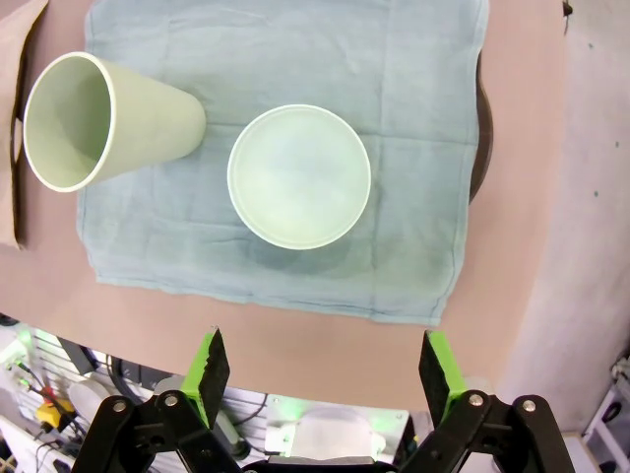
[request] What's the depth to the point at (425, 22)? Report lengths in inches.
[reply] 10.5 in
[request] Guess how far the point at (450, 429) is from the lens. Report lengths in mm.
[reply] 85 mm
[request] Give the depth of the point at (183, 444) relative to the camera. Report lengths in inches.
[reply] 3.1 in
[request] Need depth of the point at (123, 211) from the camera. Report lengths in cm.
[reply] 35.3 cm
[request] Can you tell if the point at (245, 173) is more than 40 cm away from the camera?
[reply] No
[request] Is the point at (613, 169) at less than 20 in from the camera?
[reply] No
